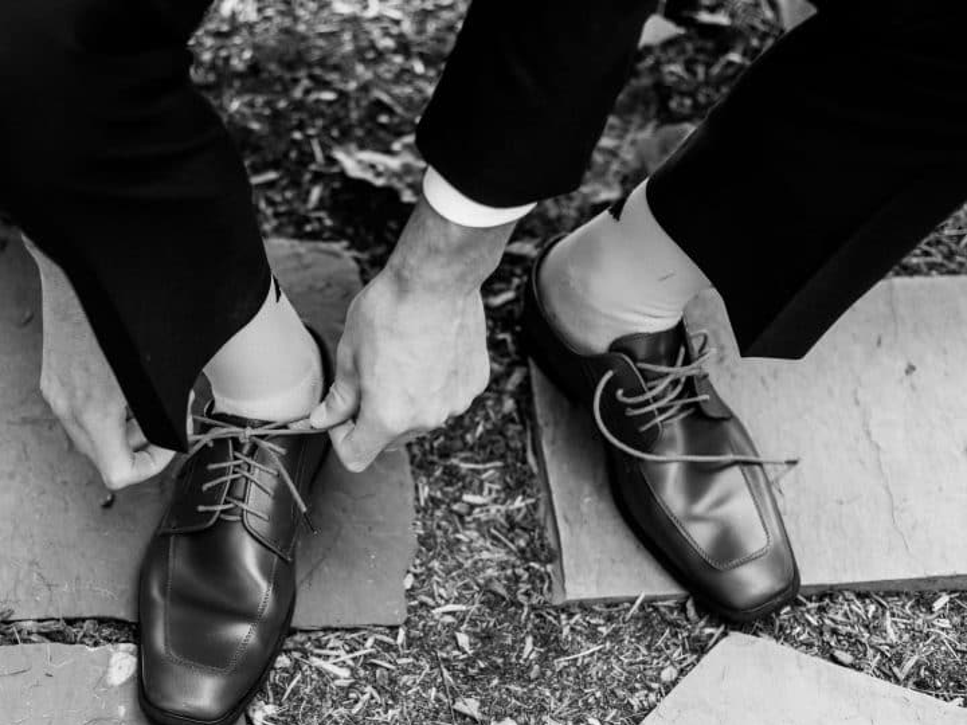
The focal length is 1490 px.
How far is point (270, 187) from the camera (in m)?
1.217
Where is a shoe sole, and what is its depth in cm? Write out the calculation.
Location: (619, 505)
Edge pixels: (525, 293), (743, 623)
Apparent span = √((743 - 525)² + (623 - 293)²) = 396 px
Actual span ≈ 28.1 cm
Depth = focal length × actual span / apparent span = 1490 × 28.1 / 396 = 105.7 cm
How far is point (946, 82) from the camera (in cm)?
80.8
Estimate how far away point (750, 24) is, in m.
1.357
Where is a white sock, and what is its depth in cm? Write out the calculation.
Location: (618, 278)
Edge pixels: (547, 316), (680, 246)
Apparent span = √((680 - 547)² + (316 - 246)²) = 150 px
Actual span ≈ 10.1 cm
Depth = focal length × actual span / apparent span = 1490 × 10.1 / 150 = 100.3 cm
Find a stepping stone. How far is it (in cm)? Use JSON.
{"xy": [51, 494], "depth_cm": 104.3}
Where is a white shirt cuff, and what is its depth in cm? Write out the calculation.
Location: (466, 206)
Edge pixels: (422, 188), (520, 219)
Apparent span = √((520 - 422)² + (219 - 188)²) = 103 px
Actual span ≈ 5.9 cm
Depth = focal length × actual span / apparent span = 1490 × 5.9 / 103 = 85.3 cm
